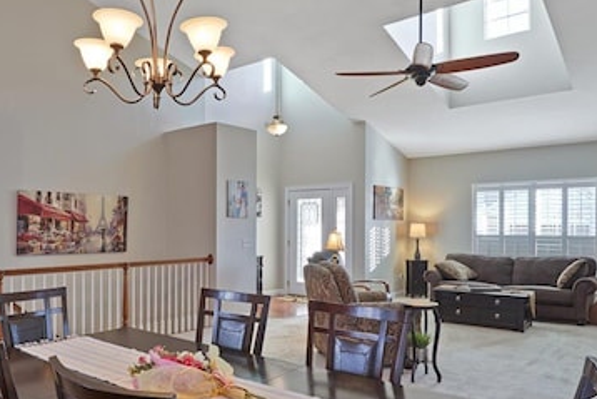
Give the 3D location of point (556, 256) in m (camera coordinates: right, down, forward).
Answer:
(4.01, 0.93, 8.56)

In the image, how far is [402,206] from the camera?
1009 cm

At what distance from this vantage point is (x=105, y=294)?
16.8ft

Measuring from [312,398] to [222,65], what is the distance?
215cm

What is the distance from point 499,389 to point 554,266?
14.3 feet

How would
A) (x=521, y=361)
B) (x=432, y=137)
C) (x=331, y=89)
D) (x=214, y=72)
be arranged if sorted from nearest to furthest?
(x=214, y=72) → (x=521, y=361) → (x=331, y=89) → (x=432, y=137)

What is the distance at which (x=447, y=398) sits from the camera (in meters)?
1.84

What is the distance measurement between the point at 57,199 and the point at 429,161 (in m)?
6.96

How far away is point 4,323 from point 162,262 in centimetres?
318

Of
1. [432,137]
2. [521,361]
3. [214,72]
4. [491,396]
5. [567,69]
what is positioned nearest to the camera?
[214,72]

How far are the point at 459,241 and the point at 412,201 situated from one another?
3.91 ft

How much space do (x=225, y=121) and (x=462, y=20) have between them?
3.89m

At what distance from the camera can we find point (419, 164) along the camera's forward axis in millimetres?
10217

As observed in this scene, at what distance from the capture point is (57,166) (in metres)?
5.69

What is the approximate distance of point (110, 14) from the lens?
8.86 ft

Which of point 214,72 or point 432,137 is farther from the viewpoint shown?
point 432,137

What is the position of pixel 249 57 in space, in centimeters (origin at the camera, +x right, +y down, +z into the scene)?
(-70, -190, 691)

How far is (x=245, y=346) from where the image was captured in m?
2.49

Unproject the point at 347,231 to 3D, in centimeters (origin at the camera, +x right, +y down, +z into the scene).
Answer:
(82, 58, 906)

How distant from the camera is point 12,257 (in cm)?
519

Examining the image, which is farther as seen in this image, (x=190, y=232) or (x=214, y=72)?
(x=190, y=232)

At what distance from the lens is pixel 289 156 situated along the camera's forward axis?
9.99 metres

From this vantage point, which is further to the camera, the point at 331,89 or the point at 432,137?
the point at 432,137
